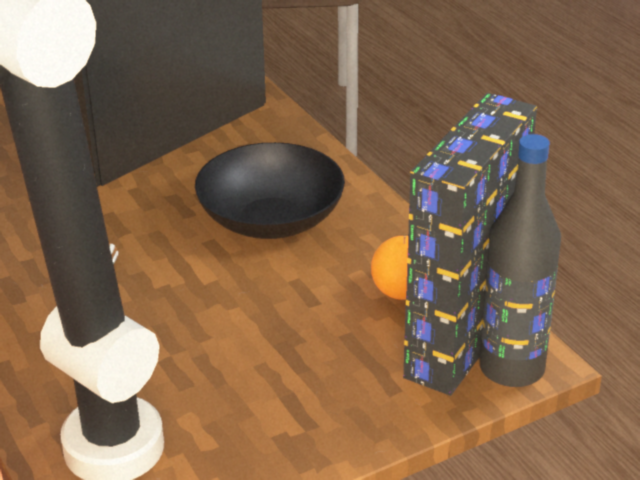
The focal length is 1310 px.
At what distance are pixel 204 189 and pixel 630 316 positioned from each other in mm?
1412

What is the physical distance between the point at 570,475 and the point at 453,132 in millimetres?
1270

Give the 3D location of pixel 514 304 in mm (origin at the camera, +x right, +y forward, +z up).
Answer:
(210, 1410, -70)

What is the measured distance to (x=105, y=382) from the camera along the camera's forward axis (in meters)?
1.278

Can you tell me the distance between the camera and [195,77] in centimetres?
186.8

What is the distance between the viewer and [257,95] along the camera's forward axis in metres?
1.980

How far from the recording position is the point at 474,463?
2.506 metres

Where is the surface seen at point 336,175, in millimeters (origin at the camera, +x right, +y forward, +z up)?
(22, 1755, 87)

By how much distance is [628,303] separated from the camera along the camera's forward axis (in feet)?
9.508

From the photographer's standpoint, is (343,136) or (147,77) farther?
(343,136)

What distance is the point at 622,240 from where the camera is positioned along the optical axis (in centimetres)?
309.1

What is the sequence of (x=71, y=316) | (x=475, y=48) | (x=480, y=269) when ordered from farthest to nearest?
(x=475, y=48)
(x=480, y=269)
(x=71, y=316)

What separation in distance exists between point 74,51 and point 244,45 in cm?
84.9

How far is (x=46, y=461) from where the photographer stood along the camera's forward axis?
1.391 meters

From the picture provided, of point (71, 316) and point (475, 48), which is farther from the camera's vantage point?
point (475, 48)

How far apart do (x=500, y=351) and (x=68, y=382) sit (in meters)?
0.491

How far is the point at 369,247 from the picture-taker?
1699 millimetres

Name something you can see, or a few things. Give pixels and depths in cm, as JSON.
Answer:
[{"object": "bottle", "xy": [521, 276], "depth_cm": 138.7}]
